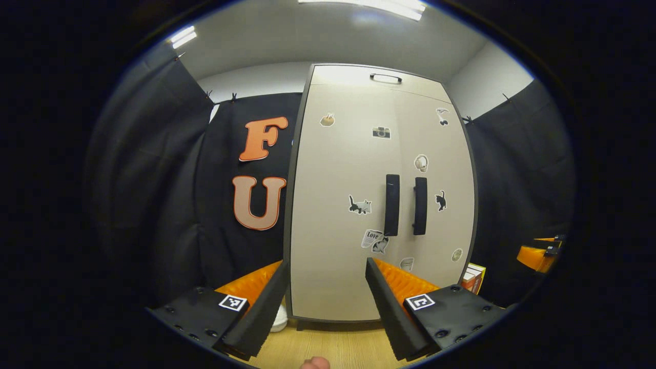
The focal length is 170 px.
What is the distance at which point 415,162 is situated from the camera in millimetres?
401

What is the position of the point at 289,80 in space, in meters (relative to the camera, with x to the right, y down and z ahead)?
(-0.299, -0.954, 0.997)

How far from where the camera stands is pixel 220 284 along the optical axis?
71.4 cm

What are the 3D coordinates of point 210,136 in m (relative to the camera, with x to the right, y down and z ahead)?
(-0.756, -0.384, 0.816)

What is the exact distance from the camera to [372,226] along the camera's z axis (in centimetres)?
38.0

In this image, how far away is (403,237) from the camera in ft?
1.220

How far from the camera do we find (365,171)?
40.2 centimetres

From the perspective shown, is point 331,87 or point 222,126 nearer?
point 331,87

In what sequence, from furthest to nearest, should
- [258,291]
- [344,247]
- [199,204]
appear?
[199,204] > [344,247] > [258,291]

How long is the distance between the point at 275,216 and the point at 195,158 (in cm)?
63.4

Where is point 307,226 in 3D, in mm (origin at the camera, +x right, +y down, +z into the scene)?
(-48, 106, 384)

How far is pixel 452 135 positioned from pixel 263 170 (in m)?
0.921

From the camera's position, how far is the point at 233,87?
3.224 ft

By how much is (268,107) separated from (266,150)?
0.381 metres

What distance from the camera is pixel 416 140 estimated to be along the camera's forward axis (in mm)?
413

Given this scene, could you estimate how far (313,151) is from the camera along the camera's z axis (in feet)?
1.359

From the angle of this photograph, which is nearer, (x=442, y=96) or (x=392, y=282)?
(x=392, y=282)

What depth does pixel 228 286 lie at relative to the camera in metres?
0.082

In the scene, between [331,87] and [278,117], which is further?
[278,117]

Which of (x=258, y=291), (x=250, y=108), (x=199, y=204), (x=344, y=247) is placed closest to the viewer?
(x=258, y=291)

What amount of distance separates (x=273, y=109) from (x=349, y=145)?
81.5cm

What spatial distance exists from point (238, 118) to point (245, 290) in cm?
118.4

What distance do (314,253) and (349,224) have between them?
0.388ft
